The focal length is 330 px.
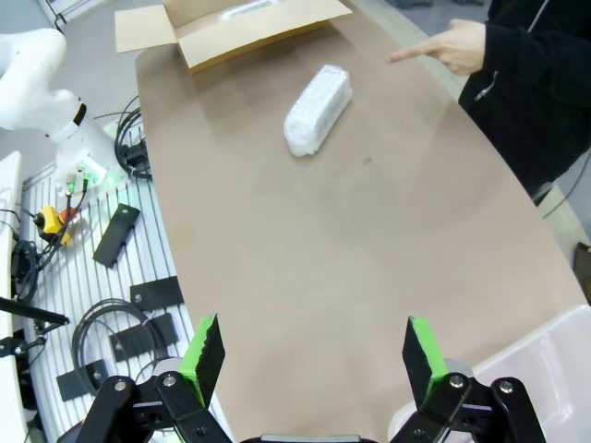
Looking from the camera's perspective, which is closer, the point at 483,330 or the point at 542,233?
the point at 483,330

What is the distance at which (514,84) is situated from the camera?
50.2 cm

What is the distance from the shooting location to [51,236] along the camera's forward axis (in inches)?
25.95

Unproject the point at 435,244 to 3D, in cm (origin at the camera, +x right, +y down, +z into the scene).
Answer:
(21.1, 2.3, 47.7)

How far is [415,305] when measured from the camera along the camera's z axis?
445 millimetres

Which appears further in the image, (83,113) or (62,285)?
(62,285)

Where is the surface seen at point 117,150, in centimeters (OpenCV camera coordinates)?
(-45.1, -19.8, 75.3)

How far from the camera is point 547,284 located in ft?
1.409

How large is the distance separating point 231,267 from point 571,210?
184.2 centimetres

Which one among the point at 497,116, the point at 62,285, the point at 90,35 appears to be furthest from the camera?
the point at 90,35

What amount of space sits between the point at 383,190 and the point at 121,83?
7.543 ft

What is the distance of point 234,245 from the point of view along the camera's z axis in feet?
1.661

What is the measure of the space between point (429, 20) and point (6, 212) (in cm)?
265.1

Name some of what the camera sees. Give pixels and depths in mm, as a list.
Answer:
- box (319, 110): 498 mm

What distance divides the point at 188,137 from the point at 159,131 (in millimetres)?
76

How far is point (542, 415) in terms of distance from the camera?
1.146 ft

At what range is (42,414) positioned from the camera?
0.526 meters

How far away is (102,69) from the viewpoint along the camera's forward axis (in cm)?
216.7
